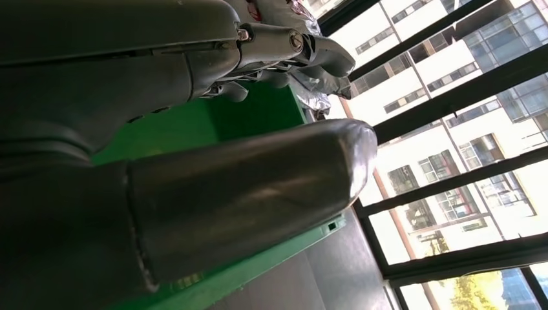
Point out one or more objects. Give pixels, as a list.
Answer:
- box [214, 123]

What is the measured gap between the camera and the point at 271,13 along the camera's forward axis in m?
0.486
